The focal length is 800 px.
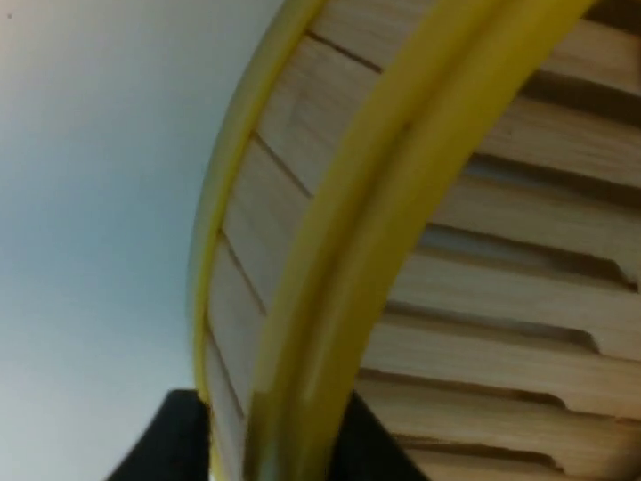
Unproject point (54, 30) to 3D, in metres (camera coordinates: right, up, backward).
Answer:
(-0.042, 0.034, -0.126)

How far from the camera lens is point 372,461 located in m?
0.093

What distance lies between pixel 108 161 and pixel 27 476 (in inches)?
2.72

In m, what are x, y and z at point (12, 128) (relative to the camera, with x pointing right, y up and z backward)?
(-0.051, 0.019, -0.130)

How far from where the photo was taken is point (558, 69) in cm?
12.9

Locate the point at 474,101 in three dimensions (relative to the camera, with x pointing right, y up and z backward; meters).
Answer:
(0.015, 0.014, -0.081)

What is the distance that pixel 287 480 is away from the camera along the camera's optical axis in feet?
0.297

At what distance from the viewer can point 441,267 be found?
13.8 cm

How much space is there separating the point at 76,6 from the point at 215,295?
5.1 cm

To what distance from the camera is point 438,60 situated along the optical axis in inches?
3.19

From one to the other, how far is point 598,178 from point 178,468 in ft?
0.286

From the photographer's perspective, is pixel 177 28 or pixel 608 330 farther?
pixel 608 330

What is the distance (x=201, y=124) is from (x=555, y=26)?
0.240 ft

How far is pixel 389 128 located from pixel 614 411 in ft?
0.334

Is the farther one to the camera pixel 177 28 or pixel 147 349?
pixel 147 349

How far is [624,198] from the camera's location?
0.468 feet

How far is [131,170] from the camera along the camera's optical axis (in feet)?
0.455

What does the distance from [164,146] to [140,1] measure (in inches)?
0.97

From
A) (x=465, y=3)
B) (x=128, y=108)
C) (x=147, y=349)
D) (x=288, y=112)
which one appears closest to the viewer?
(x=465, y=3)

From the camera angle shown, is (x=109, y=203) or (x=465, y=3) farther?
(x=109, y=203)

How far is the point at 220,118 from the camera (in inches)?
5.50

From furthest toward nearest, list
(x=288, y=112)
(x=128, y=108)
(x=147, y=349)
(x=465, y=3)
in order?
1. (x=147, y=349)
2. (x=128, y=108)
3. (x=288, y=112)
4. (x=465, y=3)

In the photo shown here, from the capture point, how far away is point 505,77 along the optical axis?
0.264 ft
